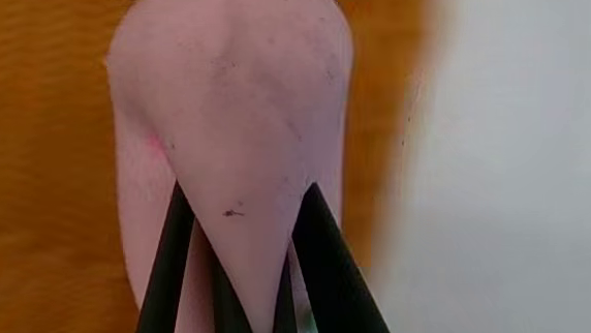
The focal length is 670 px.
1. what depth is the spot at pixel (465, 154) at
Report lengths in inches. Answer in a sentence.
The range from the camera to the spot at pixel (465, 154) is 11.6 inches.
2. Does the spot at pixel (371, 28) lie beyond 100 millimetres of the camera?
yep
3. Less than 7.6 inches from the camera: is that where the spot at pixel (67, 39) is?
nope
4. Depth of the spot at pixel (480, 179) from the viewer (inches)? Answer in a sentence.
In this image, the depth of the spot at pixel (480, 179) is roughly 11.6 inches.
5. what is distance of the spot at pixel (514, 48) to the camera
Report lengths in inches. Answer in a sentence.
The spot at pixel (514, 48) sits 11.6 inches from the camera.
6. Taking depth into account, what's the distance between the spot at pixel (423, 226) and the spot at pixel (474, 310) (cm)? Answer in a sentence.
The vector from the spot at pixel (423, 226) to the spot at pixel (474, 310) has a length of 4.1 centimetres.
